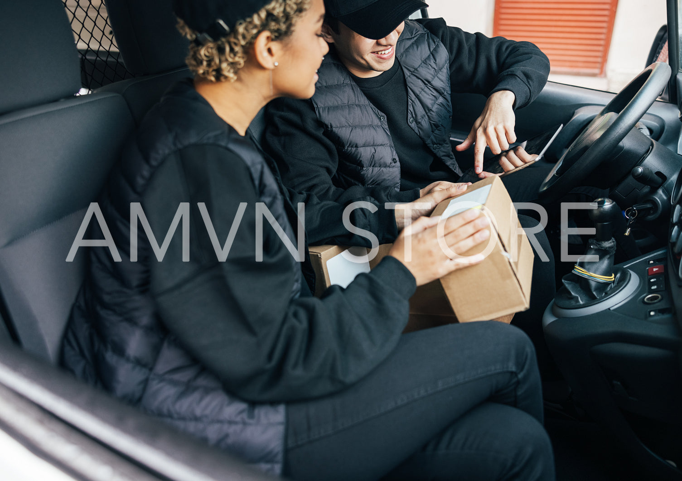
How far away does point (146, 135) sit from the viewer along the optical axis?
80 centimetres

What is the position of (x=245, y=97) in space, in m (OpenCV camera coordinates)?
(-0.18, -0.27, 0.94)

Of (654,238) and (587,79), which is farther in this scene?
(587,79)

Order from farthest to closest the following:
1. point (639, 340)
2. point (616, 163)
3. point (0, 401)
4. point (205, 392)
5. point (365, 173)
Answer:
point (365, 173) → point (616, 163) → point (639, 340) → point (205, 392) → point (0, 401)

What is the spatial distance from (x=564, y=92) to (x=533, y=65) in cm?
46

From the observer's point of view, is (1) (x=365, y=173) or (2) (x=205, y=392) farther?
(1) (x=365, y=173)

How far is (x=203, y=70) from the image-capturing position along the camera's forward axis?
884 millimetres

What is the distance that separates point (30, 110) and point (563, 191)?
46.7 inches

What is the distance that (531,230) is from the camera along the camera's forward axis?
139 centimetres

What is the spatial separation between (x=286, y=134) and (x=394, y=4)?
17.8 inches

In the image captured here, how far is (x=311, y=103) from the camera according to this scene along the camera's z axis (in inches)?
56.6

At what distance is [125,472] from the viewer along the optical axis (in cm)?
52

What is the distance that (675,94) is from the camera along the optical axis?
1797 millimetres

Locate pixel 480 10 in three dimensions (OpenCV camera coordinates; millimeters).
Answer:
(1096, -1809, 3979)

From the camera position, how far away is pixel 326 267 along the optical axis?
4.03 ft

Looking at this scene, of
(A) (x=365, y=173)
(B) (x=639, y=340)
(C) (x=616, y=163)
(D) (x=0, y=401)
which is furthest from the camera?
(A) (x=365, y=173)

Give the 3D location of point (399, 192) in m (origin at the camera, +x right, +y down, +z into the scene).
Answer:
(0.17, -0.14, 1.44)

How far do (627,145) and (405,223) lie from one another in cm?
60

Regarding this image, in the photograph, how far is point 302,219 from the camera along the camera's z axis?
3.85 ft

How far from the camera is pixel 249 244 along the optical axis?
76cm

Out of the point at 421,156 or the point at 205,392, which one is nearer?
the point at 205,392

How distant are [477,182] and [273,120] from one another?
0.62 metres

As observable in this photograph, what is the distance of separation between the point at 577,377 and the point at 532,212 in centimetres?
62
